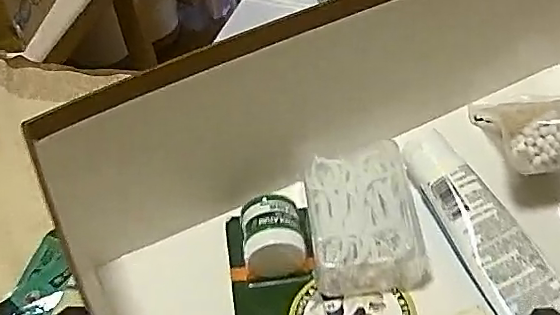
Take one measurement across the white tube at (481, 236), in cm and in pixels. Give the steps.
Real size ≈ 3.7 cm
Edge pixels: (456, 253), (513, 216)
Size in pixels = sqrt((513 - 456)^2 + (253 - 216)^2) = 68 px
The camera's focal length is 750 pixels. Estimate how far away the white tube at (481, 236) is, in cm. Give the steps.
Distance = focal length * real size / size in pixels = 750 * 3.7 / 68 = 40.8 cm
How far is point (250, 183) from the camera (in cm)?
41.9
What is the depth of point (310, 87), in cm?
39.6
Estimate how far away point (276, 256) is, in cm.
38.0
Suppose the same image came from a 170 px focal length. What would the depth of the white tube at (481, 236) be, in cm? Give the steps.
Distance = focal length * real size / size in pixels = 170 * 3.7 / 68 = 9.2 cm
